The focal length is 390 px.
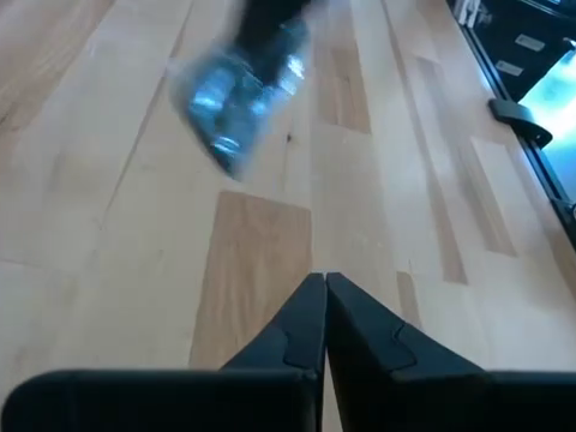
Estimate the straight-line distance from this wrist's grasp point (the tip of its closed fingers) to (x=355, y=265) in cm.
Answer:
7.8

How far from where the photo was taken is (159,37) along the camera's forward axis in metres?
0.244

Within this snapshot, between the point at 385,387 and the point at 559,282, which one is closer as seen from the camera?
the point at 385,387

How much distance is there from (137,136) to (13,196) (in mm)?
60

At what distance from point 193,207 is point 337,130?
113mm

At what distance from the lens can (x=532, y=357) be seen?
184 mm

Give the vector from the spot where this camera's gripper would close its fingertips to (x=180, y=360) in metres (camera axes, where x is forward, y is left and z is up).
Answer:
(0.026, 0.049, -0.030)

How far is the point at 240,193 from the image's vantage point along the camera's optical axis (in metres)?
0.189

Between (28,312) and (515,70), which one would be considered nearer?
(28,312)

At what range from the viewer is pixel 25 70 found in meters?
0.193

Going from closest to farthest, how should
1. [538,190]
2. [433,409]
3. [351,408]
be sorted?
[433,409] < [351,408] < [538,190]

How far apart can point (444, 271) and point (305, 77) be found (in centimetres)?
16.0

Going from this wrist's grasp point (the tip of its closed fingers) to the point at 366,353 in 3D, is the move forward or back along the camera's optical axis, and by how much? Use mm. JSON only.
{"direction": "back", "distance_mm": 42}

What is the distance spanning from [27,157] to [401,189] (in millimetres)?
189

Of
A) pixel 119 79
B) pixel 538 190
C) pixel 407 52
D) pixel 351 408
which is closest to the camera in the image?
pixel 351 408

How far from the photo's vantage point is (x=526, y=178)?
0.284 meters

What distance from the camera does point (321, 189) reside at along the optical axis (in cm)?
20.8

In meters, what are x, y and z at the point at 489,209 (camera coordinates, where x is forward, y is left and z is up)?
(0.246, -0.129, 0.004)

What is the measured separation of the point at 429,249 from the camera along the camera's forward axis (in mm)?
206

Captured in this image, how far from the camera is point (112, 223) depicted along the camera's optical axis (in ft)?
0.519

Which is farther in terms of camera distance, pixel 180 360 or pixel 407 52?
pixel 407 52

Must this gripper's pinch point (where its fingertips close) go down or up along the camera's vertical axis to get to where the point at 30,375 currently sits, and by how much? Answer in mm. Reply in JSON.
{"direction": "down", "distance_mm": 29}

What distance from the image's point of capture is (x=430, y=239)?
211 mm

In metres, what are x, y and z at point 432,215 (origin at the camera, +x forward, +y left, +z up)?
(0.225, -0.084, 0.000)

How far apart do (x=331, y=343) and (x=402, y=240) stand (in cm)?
12.5

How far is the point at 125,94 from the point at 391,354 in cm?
19.5

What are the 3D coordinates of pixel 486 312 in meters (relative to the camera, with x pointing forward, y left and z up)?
(0.192, -0.100, -0.048)
